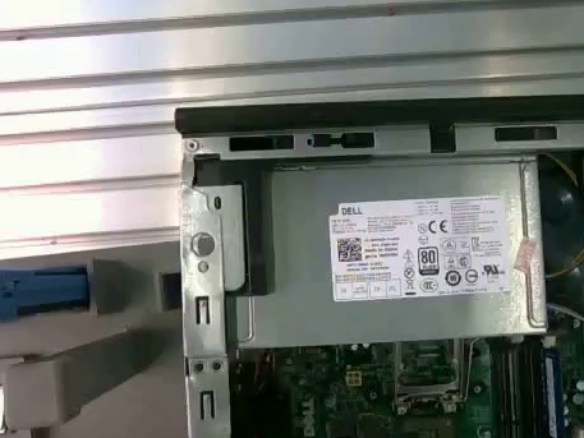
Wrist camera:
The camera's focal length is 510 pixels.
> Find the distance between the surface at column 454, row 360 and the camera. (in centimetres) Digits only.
33.6
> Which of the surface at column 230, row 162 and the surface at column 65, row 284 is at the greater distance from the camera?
surface at column 65, row 284
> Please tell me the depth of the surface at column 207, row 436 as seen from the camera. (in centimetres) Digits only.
19.9
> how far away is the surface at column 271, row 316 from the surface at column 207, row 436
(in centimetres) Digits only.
5.4
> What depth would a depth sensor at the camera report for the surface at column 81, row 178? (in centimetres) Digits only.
39.1
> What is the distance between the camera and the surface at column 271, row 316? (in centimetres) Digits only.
21.7
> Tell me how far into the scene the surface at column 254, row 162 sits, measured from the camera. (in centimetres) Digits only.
21.4
